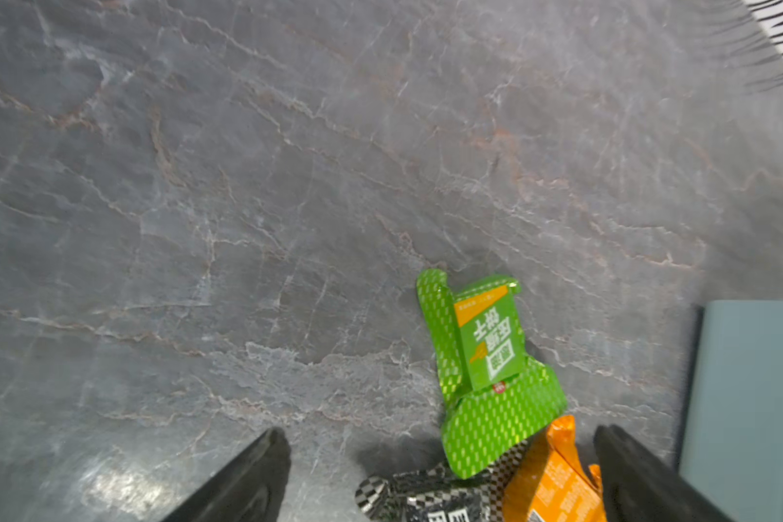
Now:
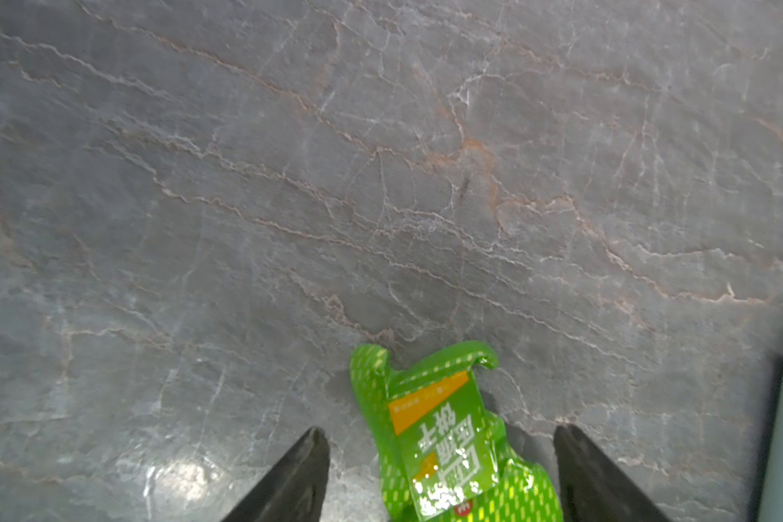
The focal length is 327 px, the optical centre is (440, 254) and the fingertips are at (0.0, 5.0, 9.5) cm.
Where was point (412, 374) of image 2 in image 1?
[464, 291]
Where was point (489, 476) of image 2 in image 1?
[520, 362]
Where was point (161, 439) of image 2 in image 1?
[279, 329]
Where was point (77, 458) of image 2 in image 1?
[216, 337]
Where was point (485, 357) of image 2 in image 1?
[514, 282]
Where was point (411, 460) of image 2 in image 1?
[469, 346]
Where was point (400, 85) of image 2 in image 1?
[453, 84]
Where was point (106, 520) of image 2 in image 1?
[237, 388]
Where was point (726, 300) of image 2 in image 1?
[667, 264]
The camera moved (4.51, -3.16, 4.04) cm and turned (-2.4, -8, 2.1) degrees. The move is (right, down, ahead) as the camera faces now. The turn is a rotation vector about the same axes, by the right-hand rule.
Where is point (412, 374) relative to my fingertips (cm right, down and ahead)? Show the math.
In image 1: (464, 291)
Lens distortion: small
Corrected for the turn = (464, 291) rotated by (2.4, 8, -2.1) degrees = (512, 276)
Parallax in x = 512 − 412 = 100 px
Pixels from centre = 512 − 440 = 72 px
Depth = (focal length × move right − pixels from centre × move ahead) ÷ parallax = (327 × 4.51 − 72 × 4.04) ÷ 100 = (1474.77 − 290.88) ÷ 100 = 1183.89 ÷ 100 = 11.8 cm
Right of the camera ≈ -1.0 cm
Down from the camera ≈ 4.0 cm
From the fingertips = (right, down, depth) − fingertips = (-1.0, 4.0, 11.8) − (0.0, 5.0, 9.5) = (-1.0, -1.0, 2.3) cm
Would the fingertips close on that exact spot? no
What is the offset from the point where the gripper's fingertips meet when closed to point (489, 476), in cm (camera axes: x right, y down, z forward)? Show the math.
In image 1: (520, 362)
Lens distortion: small
Corrected for the turn = (520, 362) rotated by (2.4, 8, -2.1) degrees = (573, 348)
Parallax in y = 348 − 476 = -128 px
Pixels from centre = 348 − 254 = 94 px
Depth = (focal length × move down − pixels from centre × move ahead) ÷ parallax = (327 × (-3.16) − 94 × 4.04) ÷ (-128) = (-1033.32 − 379.76) ÷ (-128) = -1413.08 ÷ (-128) = 11.0 cm
Right of the camera ≈ 1.6 cm
Down from the camera ≈ 7.0 cm
From the fingertips = (right, down, depth) − fingertips = (1.6, 7.0, 11.0) − (0.0, 5.0, 9.5) = (1.6, 2.0, 1.5) cm
Would the fingertips close on that exact spot? no
